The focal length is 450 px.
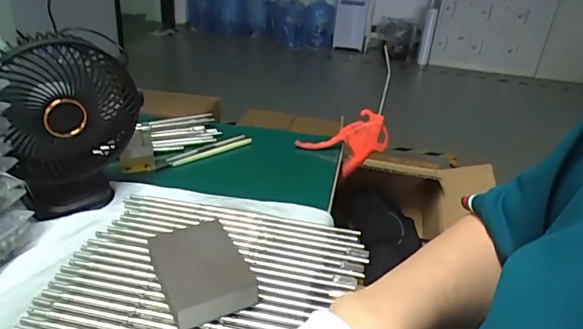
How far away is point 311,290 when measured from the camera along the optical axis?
1.315ft

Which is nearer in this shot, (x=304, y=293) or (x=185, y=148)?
(x=304, y=293)

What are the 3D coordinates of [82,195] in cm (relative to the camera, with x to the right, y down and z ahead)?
(-23.6, 3.5, 51.1)

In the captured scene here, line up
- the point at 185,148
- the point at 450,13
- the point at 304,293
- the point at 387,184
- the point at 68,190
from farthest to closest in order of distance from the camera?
the point at 450,13, the point at 387,184, the point at 185,148, the point at 68,190, the point at 304,293

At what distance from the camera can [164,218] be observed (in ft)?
1.604

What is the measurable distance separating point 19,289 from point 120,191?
16.9 centimetres

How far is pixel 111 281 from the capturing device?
1.325 ft

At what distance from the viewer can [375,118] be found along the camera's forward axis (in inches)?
23.83

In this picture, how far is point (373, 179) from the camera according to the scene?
0.837 meters

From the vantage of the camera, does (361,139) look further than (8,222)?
Yes

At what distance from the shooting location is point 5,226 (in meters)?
0.410

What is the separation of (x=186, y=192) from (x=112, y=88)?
5.79 inches

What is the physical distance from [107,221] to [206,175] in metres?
0.172

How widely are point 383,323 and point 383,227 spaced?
2.005ft

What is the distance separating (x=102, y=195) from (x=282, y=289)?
25.9 centimetres

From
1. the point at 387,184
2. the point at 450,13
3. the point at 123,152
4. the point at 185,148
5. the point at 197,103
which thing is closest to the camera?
the point at 123,152

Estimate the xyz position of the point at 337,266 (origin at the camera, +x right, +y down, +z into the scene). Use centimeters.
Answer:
(4.3, 9.7, 42.9)

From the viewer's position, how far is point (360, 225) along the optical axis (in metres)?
0.848

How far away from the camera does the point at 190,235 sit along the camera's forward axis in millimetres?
425

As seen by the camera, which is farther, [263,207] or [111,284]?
[263,207]

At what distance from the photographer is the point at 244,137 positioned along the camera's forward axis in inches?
26.22

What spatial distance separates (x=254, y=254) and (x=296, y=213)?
81mm

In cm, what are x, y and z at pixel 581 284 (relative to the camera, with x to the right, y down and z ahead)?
(12.4, 5.1, 19.4)
